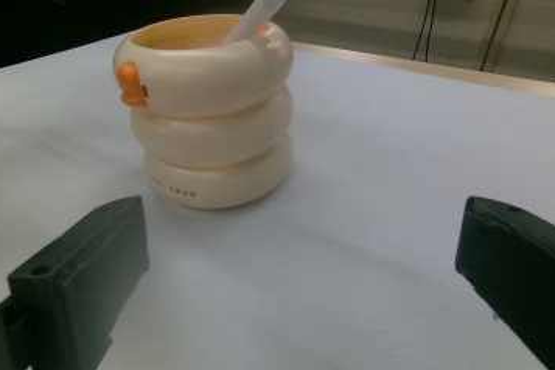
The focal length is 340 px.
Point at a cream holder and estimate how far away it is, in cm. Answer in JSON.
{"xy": [207, 95], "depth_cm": 16.5}
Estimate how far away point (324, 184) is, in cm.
23.3
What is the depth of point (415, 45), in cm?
129.4
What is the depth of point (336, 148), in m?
0.267
